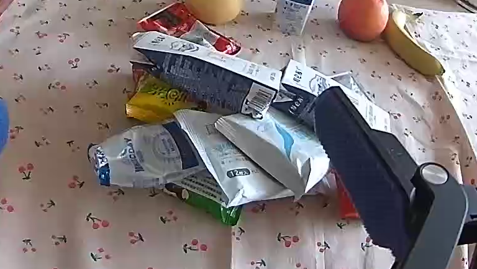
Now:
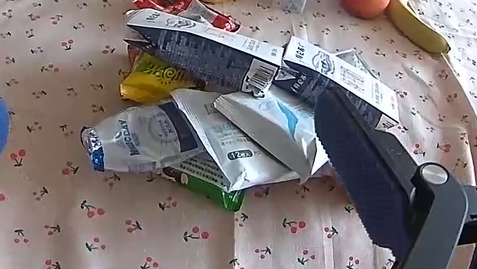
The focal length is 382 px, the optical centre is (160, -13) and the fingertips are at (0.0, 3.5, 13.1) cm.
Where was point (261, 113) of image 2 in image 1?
[259, 134]
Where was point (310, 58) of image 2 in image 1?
[307, 81]
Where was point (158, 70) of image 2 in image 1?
[162, 91]
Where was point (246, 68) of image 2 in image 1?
[245, 91]
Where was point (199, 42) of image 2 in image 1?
[201, 65]
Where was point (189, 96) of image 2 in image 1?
[191, 117]
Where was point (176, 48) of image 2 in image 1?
[180, 71]
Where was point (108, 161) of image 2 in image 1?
[113, 177]
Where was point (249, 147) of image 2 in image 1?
[247, 166]
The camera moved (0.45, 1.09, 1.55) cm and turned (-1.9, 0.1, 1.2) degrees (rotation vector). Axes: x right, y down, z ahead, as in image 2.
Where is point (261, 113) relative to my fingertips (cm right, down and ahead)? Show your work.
Match in image 1: (259, 134)
Lens distortion: too large to triangulate
Depth by eye ≈ 26.2 cm
Right of the camera ≈ 7.4 cm
Down from the camera ≈ 9.2 cm
Offset = (right, down, depth) - fingertips = (7.4, 9.2, 26.2) - (0.0, 3.5, 13.1) = (7.4, 5.7, 13.1) cm
Between the fingers? no
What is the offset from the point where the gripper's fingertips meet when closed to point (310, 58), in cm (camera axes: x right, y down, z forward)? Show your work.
Match in image 1: (307, 81)
Lens distortion: too large to triangulate
Depth by eye ≈ 33.0 cm
Right of the camera ≈ 13.9 cm
Down from the camera ≈ 6.6 cm
Offset = (right, down, depth) - fingertips = (13.9, 6.6, 33.0) - (0.0, 3.5, 13.1) = (13.9, 3.1, 19.9) cm
Between the fingers? no
